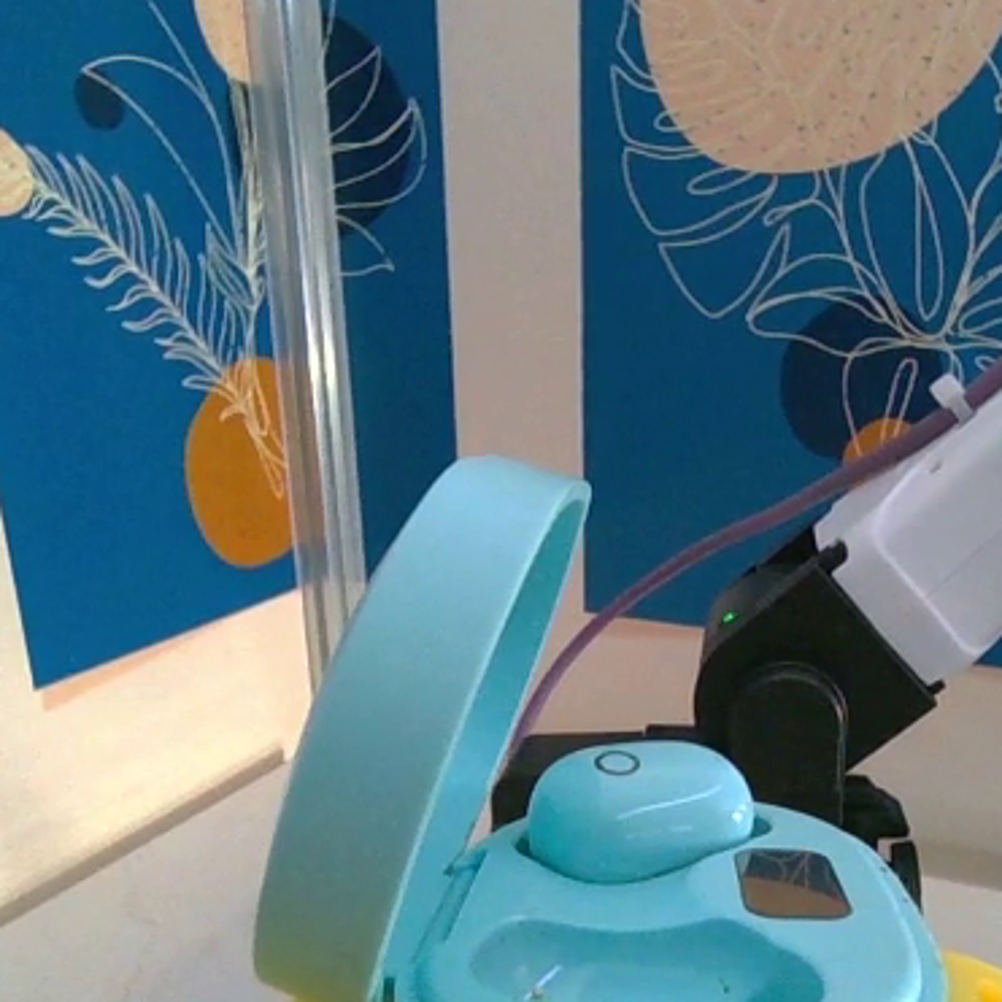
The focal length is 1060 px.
Question: Compared with the earbud at pixel [633, 811], which side edge of the frame is the lid closer to, right or left?
Answer: left

Question: Which direction, right or left, must x grow across the image so that the earbud at pixel [633, 811] gets a larger x than the lid?
Answer: right

